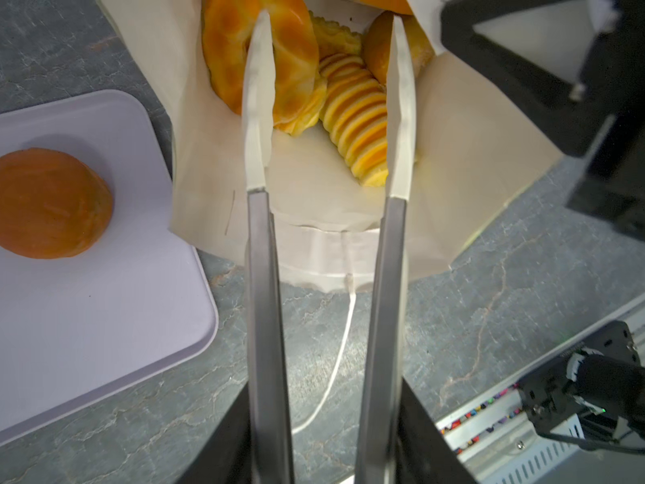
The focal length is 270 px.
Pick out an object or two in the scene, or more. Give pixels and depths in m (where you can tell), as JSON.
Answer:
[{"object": "braided ring", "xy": [298, 54]}, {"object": "lavender tray", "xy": [53, 326], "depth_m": 0.260}, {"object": "ridged long loaf", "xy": [358, 122], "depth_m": 0.239}, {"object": "round bun", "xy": [375, 49], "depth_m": 0.243}]

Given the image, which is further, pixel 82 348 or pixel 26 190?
pixel 82 348

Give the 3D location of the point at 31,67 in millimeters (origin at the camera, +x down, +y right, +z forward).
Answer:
(-166, -297, 272)

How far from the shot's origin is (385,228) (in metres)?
0.08

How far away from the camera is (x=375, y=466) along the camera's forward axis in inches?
2.52

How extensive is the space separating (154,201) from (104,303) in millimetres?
106

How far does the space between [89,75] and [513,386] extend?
61.5cm

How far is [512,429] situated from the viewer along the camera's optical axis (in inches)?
14.28

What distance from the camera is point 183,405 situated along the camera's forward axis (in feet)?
0.93

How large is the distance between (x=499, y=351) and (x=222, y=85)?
43.1 cm

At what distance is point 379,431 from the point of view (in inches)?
2.60

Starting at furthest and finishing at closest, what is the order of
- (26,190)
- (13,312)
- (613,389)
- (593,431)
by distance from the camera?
(593,431), (613,389), (13,312), (26,190)

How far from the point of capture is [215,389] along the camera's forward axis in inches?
11.39

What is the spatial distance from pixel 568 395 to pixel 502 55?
454mm

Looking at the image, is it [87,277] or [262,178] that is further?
[87,277]

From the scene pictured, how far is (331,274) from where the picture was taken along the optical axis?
0.20m

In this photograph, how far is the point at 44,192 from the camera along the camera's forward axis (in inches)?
9.07

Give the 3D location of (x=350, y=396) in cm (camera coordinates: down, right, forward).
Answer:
(16.8, 3.3, 31.9)
